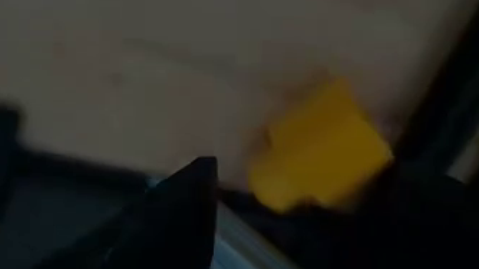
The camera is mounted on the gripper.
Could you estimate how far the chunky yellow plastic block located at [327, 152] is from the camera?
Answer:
7 inches
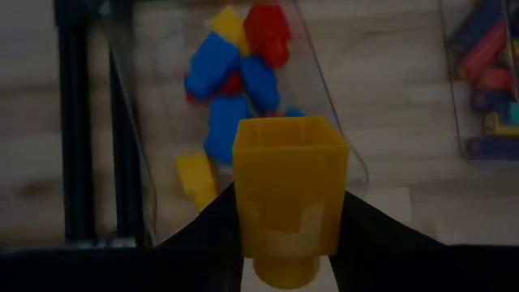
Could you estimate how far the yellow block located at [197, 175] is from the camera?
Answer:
11 inches
